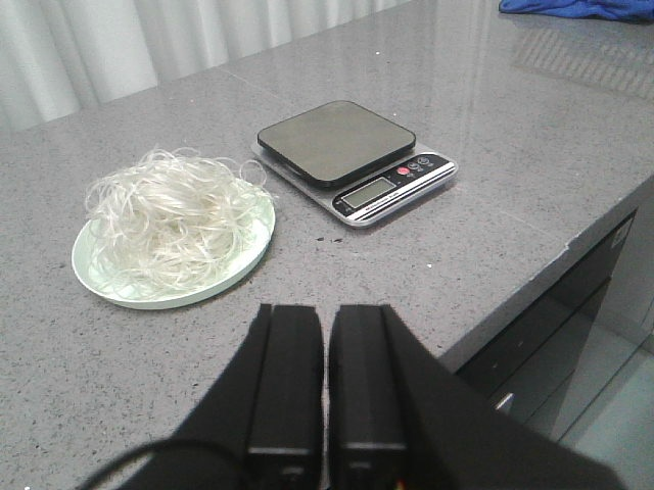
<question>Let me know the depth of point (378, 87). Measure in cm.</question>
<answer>About 73.5 cm from the camera.</answer>
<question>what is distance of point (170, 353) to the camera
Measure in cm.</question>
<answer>Somewhere near 38.1 cm.</answer>
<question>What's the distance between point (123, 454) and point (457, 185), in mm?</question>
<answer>Looks like 385 mm.</answer>
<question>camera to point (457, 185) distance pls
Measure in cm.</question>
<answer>Approximately 52.7 cm.</answer>
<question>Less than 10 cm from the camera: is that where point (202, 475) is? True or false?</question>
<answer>true</answer>
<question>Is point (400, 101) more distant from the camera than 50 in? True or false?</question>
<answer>false</answer>
